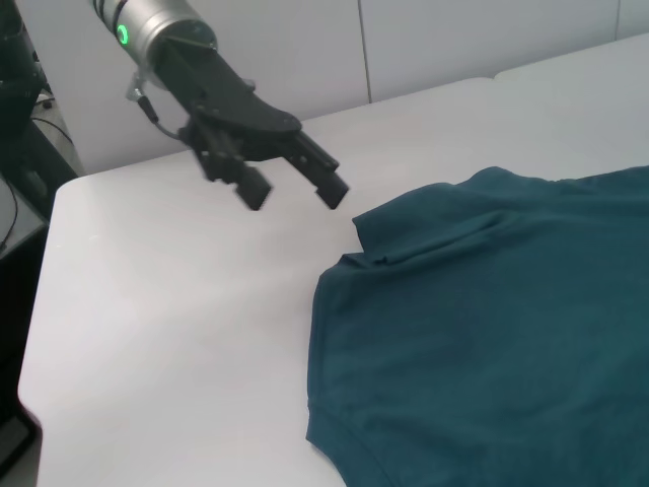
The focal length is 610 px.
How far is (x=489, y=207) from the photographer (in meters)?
0.57

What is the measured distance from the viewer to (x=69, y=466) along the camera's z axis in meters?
0.41

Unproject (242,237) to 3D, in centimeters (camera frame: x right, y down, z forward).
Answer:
(-8.8, -0.7, 61.2)

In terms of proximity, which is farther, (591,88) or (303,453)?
(591,88)

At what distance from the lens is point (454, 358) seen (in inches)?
17.19

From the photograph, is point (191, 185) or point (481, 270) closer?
point (481, 270)

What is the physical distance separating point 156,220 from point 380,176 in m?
0.25

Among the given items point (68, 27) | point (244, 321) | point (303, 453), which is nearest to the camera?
point (303, 453)

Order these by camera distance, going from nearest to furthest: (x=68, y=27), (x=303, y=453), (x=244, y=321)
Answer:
(x=303, y=453)
(x=244, y=321)
(x=68, y=27)

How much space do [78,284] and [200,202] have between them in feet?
0.53

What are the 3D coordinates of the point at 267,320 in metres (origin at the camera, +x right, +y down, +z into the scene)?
(-0.052, 0.061, 0.499)

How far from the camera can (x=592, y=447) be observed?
0.36 metres

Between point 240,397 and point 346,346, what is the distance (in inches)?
3.35

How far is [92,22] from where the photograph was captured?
2.368 feet

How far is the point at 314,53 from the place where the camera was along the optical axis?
80.9 cm

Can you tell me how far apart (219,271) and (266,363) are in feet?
0.46

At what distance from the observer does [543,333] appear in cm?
44.1

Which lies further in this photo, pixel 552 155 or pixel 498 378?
pixel 552 155

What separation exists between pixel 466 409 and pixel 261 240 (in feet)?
0.91

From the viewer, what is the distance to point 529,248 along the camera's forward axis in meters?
0.52

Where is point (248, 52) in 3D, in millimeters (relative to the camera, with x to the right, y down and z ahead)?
(-105, -247, 790)

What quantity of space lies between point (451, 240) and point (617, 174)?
0.18 meters

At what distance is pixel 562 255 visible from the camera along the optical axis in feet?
1.65
